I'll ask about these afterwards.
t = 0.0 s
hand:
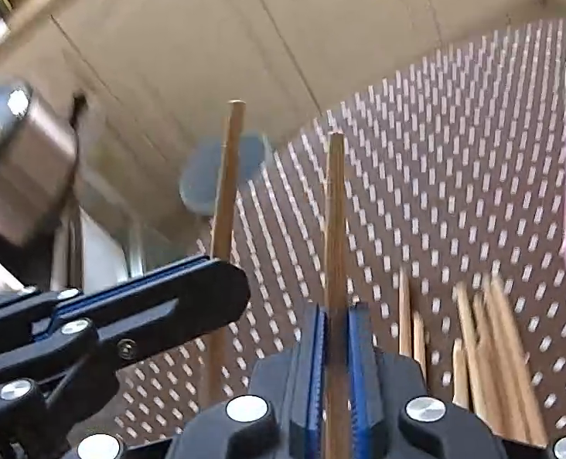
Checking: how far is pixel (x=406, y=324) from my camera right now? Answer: ~242 mm.
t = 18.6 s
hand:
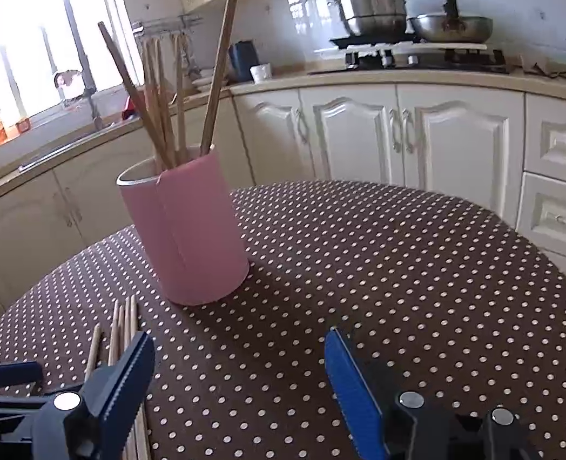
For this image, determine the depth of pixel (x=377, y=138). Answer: ~1166 mm.
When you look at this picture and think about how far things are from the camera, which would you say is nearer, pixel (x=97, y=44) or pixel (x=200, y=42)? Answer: Pixel (x=97, y=44).
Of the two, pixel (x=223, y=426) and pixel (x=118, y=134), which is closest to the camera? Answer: Pixel (x=223, y=426).
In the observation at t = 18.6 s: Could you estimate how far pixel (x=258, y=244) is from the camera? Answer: ~351 mm.
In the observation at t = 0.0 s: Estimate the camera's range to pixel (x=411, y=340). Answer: ~237 mm.
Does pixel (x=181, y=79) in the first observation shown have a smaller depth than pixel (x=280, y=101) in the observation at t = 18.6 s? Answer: Yes.
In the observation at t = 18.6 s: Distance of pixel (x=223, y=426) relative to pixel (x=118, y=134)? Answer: ~1337 mm.
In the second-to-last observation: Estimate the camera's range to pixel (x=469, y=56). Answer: ~334 mm.
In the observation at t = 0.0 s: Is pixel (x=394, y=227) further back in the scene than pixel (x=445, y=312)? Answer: Yes.
